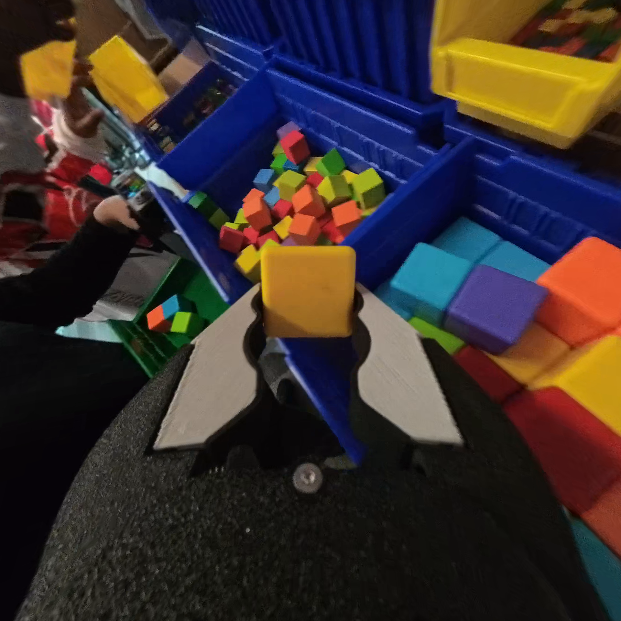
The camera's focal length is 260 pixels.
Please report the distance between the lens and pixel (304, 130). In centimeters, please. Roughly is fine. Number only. 35
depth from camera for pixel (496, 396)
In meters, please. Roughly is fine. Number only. 0.18
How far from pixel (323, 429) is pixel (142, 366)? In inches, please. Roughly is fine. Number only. 21
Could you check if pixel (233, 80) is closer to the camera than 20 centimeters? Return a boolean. False
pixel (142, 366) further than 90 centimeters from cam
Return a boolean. False
